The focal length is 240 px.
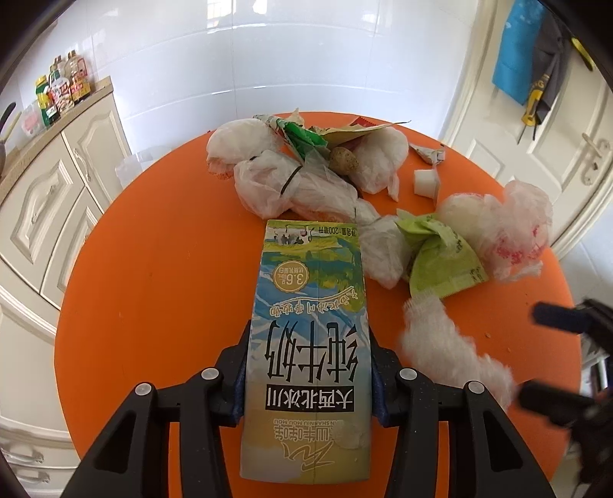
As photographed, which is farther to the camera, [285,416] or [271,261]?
[271,261]

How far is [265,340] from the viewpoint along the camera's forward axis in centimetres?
8.4

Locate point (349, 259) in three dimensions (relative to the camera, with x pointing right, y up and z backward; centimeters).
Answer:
(2.1, 0.0, -10.8)

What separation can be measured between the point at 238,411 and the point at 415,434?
0.056 m

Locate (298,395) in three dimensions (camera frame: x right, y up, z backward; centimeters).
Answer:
(-0.2, -4.7, -7.2)

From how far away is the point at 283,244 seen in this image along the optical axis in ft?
0.367

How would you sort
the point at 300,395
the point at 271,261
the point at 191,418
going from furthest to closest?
1. the point at 271,261
2. the point at 300,395
3. the point at 191,418

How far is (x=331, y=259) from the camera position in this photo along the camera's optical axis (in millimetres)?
107

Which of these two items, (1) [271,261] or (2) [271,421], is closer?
(2) [271,421]

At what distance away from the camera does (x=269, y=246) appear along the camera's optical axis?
0.366 ft

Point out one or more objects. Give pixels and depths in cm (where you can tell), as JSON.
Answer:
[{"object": "orange table", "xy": [153, 268]}, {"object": "blue-and-yellow printed milk carton", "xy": [307, 345], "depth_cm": 8.4}]

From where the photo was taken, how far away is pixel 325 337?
85 mm

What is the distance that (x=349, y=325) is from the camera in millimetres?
89

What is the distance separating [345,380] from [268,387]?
1.06 inches

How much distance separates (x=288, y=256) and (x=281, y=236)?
13mm

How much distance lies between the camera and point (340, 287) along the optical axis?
0.099 meters

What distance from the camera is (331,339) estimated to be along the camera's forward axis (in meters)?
0.085

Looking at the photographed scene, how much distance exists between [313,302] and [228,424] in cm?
5.7
